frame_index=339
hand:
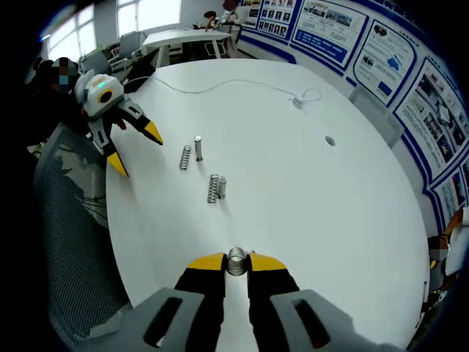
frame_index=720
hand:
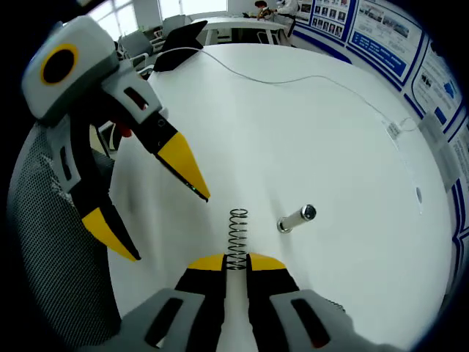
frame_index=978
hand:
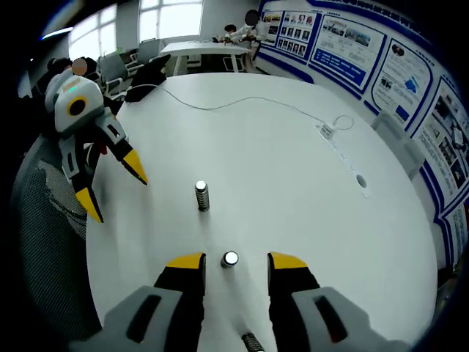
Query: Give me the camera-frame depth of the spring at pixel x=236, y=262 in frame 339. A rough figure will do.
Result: About 105 millimeters
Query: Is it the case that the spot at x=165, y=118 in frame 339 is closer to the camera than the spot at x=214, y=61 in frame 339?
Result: Yes
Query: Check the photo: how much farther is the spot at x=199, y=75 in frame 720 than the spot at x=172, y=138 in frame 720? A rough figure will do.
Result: About 190 millimeters
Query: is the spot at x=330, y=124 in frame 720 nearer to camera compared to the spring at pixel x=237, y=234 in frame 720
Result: No
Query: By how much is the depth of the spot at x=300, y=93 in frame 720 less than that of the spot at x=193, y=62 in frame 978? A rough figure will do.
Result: 2805 millimeters
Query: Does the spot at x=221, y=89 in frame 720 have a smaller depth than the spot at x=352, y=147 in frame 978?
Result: Yes
